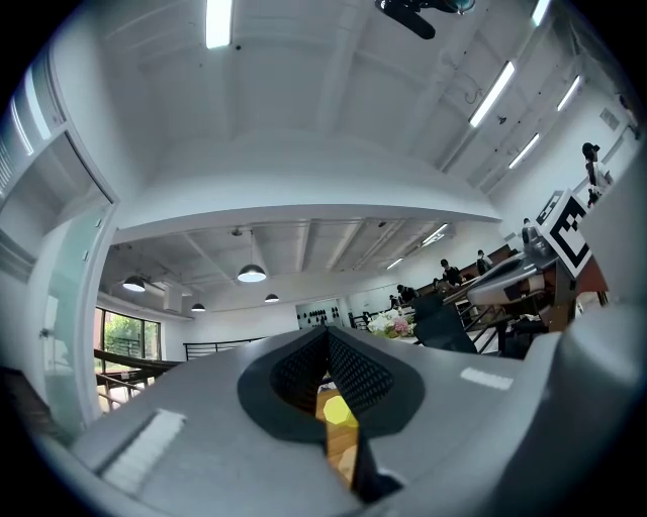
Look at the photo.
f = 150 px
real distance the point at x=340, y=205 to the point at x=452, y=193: 2.55 m
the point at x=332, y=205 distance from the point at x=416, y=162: 2.44 m
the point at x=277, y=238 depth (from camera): 4.27 m
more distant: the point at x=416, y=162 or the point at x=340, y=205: The point at x=416, y=162
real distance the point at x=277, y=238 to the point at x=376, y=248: 3.64 m
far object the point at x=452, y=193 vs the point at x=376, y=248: The point at x=376, y=248
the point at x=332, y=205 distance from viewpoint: 1.41 m
